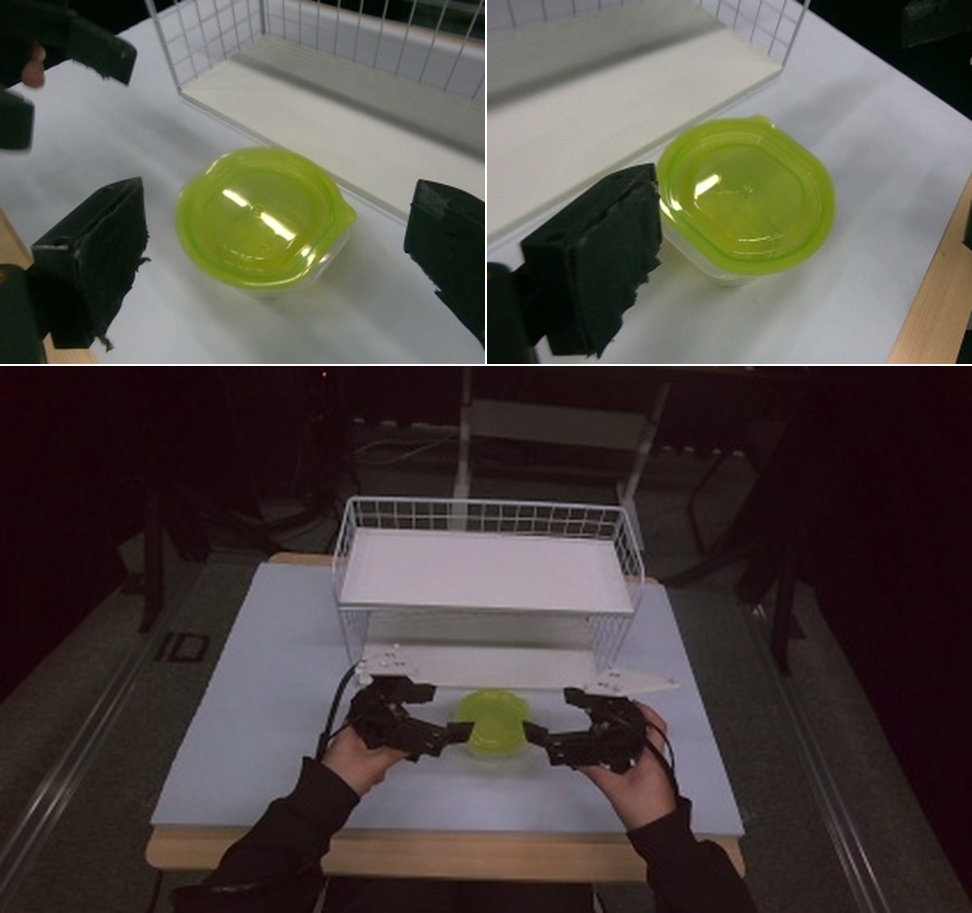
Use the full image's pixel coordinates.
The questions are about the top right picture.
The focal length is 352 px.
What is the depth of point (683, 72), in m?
0.320
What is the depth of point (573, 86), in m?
0.268
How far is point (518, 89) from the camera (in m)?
0.250
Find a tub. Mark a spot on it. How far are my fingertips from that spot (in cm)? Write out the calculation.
Where the fingertips would meet: pixel (810, 193), depth ≈ 11.4 cm
Tub: pixel (746, 198), depth ≈ 20.6 cm
Ahead = object depth - fingertip depth = 20.6 - 11.4 = 9.2 cm
Right of the fingertips ≈ -3.0 cm
Down from the fingertips ≈ 0.9 cm
Total distance = √(ahead² + right² + down²) = √(9.2² + (-3.0)² + 0.9²) = 9.7 cm
